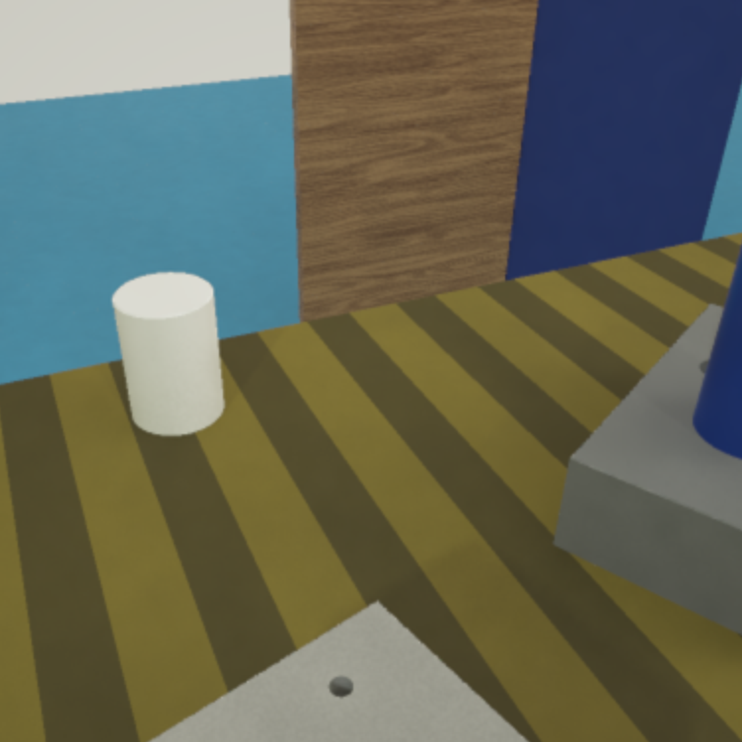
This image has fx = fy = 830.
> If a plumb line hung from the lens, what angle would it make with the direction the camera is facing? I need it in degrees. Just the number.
58
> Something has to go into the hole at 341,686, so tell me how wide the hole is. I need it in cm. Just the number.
0.4
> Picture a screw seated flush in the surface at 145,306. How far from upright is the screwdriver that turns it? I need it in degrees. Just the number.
2
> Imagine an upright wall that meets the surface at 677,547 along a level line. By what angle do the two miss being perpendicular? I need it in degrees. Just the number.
90
